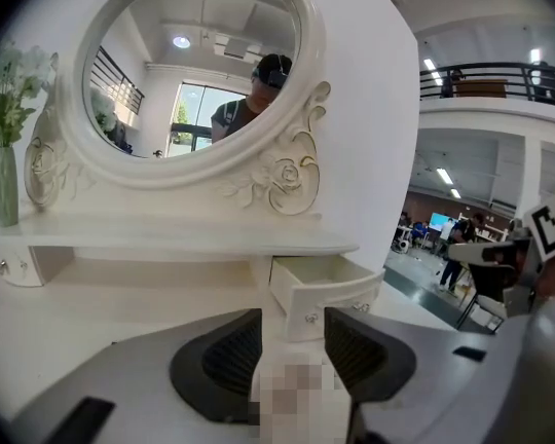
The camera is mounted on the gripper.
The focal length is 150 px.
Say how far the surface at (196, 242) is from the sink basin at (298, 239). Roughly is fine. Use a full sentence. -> I don't see a sink basin.
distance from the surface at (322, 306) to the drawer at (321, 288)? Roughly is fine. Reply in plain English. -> Straight-line distance, the surface at (322, 306) to the drawer at (321, 288): 2 cm.
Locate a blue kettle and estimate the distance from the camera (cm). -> I don't see any blue kettle in this image.
